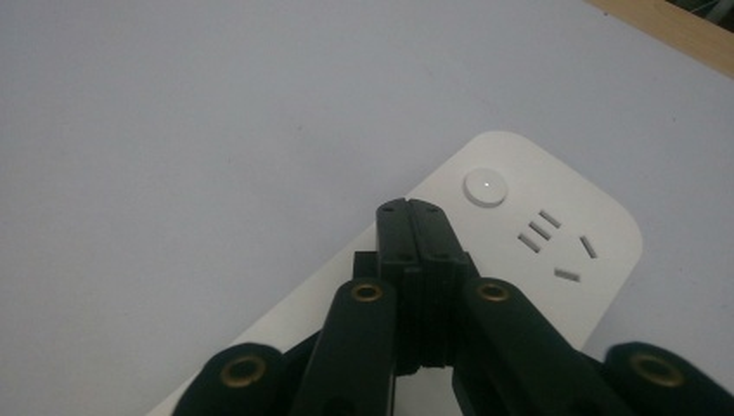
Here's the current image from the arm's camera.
Estimate the camera's range to the surface at [179, 120]. In centimeters, please. -> 17.6 centimeters.
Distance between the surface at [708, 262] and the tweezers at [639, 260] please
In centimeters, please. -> Tweezers not found.
Give the pixel coordinates of a socket. -> [556, 243]
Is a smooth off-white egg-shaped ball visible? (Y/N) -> N.
Point to the round button. -> [485, 189]
